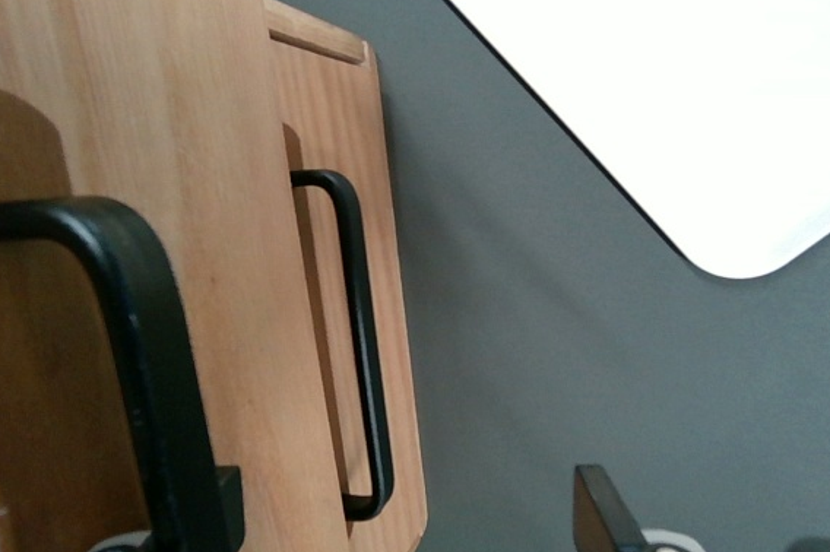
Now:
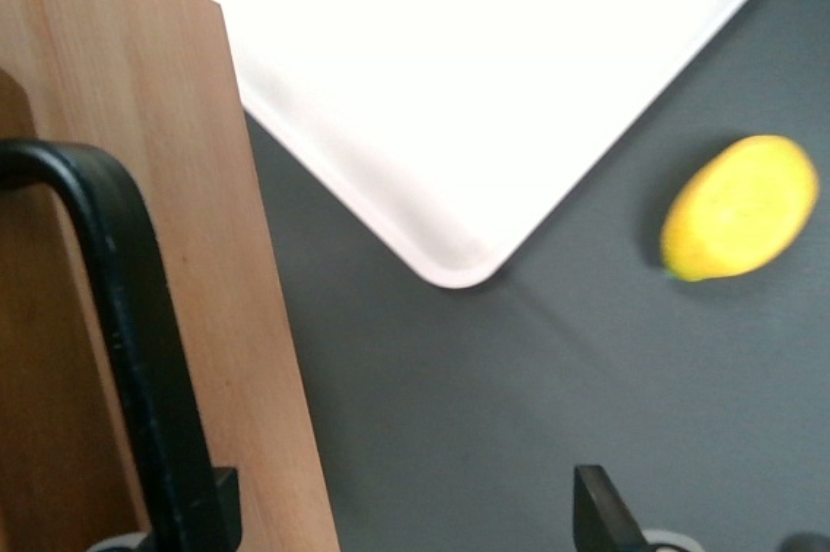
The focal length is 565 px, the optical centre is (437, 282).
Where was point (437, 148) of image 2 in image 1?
[731, 115]
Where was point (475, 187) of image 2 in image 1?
[771, 165]
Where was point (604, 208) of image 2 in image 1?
out of view
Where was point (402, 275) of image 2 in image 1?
[655, 255]
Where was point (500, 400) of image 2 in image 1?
[749, 404]
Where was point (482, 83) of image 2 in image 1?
[806, 42]
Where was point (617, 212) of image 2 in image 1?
out of view
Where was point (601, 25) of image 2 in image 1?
out of view
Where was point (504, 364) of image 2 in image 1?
[763, 365]
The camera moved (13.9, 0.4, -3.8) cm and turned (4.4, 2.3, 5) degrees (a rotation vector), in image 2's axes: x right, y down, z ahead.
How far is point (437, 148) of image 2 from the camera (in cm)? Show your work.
Match in image 1: (731, 115)
Lens distortion: small
With the camera's turn undone = (731, 115) rotated by (-4.4, -2.3, -5) degrees = (684, 141)
Shift in x = 684 - 437 = 247 px
Pixels from centre = 684 - 437 = 247 px
Depth = (focal length · move right - pixels from centre · move ahead) / shift = (565 · 13.9 - 247 · (-3.8)) / 247 = (7853.5 - (-938.6)) / 247 = 8792.1 / 247 = 35.6 cm
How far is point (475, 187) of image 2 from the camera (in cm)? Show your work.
Match in image 1: (771, 165)
Lens distortion: small
With the camera's turn undone = (771, 165) rotated by (-4.4, -2.3, -5) degrees = (727, 185)
Shift in x = 727 - 475 = 252 px
Pixels from centre = 727 - 437 = 290 px
Depth = (focal length · move right - pixels from centre · move ahead) / shift = (565 · 13.9 - 290 · (-3.8)) / 252 = (7853.5 - (-1102)) / 252 = 8955.5 / 252 = 35.5 cm
